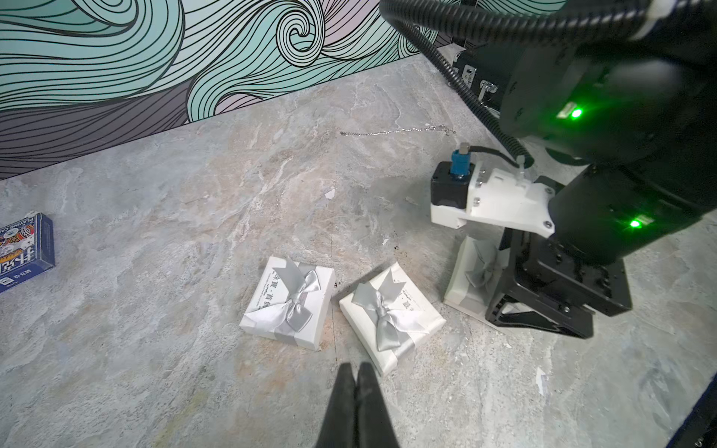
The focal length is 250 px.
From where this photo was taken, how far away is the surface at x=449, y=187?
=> Roughly 206 millimeters from the viewpoint.
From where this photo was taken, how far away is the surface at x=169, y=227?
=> Roughly 349 millimeters from the viewpoint.
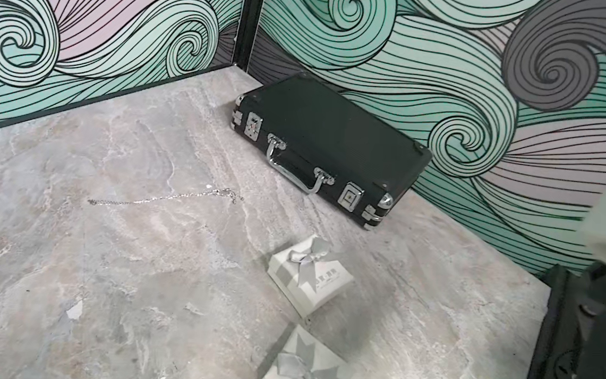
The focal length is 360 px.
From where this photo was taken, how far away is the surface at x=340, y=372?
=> Roughly 364 millimeters from the viewpoint.
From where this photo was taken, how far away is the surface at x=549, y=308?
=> Roughly 587 millimeters from the viewpoint.
